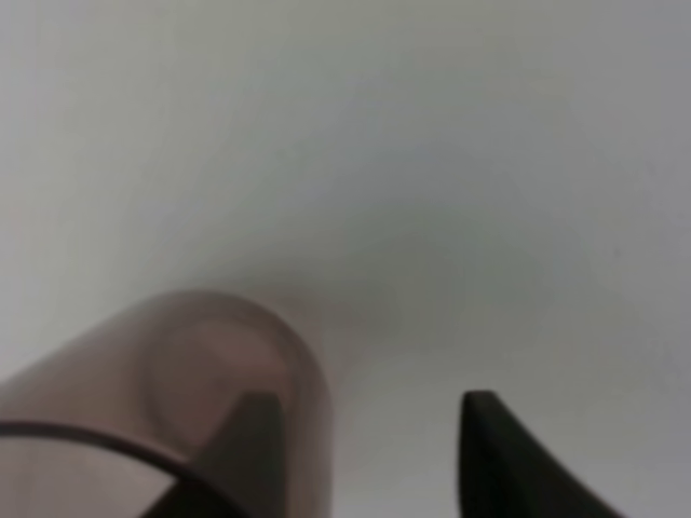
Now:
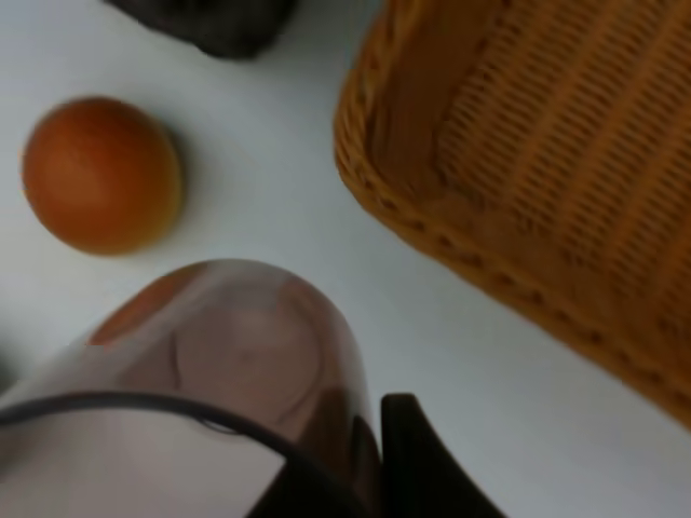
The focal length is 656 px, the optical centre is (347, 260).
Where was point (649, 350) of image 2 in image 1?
out of view
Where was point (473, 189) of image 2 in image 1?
out of view
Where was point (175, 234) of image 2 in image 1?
out of view
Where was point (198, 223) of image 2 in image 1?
out of view
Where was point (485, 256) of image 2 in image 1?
out of view
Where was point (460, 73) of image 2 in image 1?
out of view
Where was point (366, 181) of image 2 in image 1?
out of view
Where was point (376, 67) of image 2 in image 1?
out of view
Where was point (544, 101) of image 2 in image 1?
out of view
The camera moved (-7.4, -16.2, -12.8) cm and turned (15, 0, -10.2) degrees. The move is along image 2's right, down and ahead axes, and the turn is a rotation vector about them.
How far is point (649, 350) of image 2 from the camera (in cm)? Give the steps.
Same point in image 1: out of view, so can't triangulate
Estimated depth ≈ 24.2 cm
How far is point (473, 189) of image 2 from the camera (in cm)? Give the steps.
Same point in image 1: out of view, so can't triangulate
Estimated depth ≈ 28.6 cm
